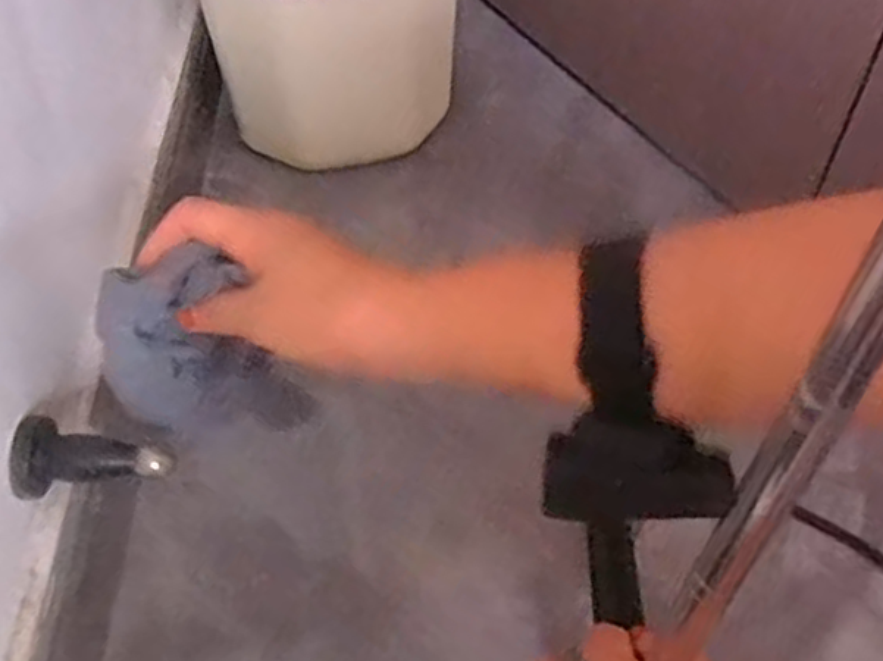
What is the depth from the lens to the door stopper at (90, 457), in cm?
47.3
